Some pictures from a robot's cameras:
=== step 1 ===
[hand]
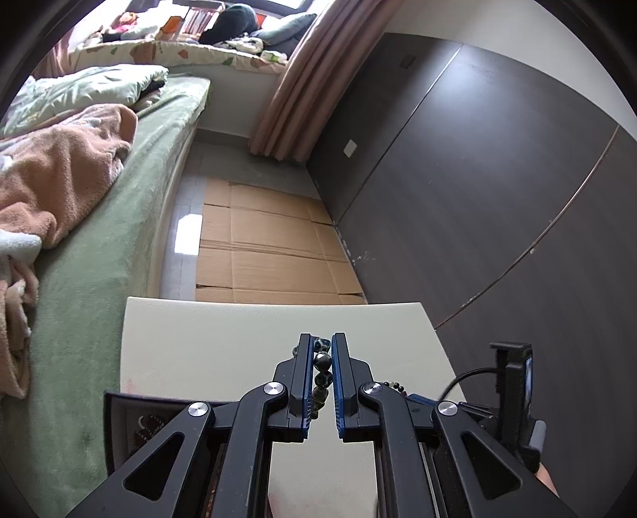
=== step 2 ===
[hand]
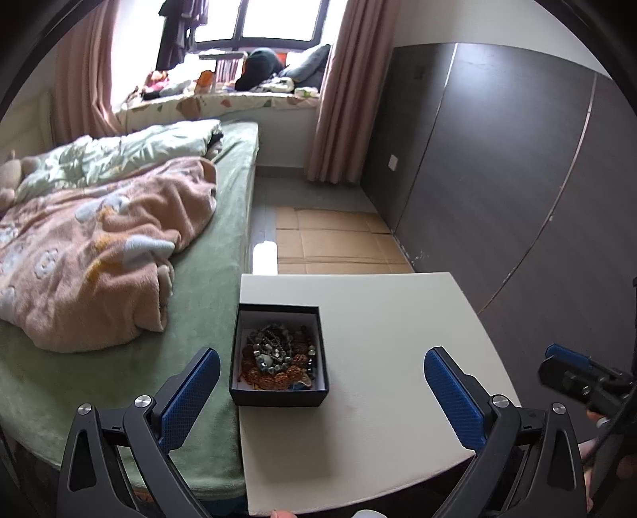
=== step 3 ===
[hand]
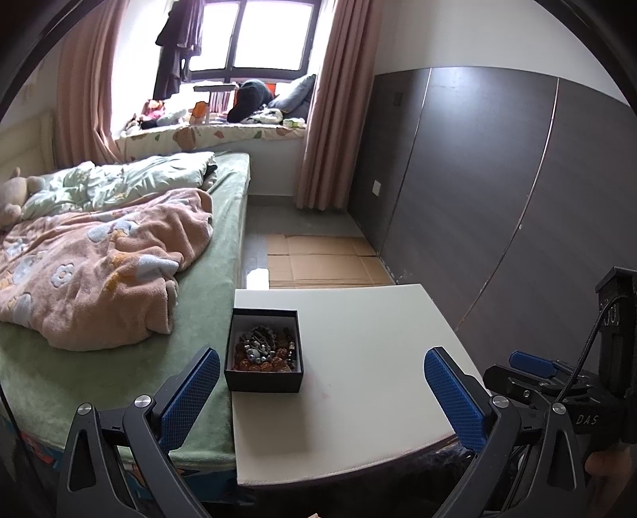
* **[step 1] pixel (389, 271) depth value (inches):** 38
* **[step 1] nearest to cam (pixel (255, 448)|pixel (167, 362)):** pixel (255, 448)
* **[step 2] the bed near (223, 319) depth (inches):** 13
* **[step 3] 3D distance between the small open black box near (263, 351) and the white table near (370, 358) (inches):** 7
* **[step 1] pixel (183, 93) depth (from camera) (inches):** 25
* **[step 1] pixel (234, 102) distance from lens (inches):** 46
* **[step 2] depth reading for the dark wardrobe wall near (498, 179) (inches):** 25
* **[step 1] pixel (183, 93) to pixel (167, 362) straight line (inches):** 38
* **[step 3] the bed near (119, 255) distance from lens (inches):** 14
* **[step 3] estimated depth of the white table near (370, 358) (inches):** 16
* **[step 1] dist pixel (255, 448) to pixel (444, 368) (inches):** 15
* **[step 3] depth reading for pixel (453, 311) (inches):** 35
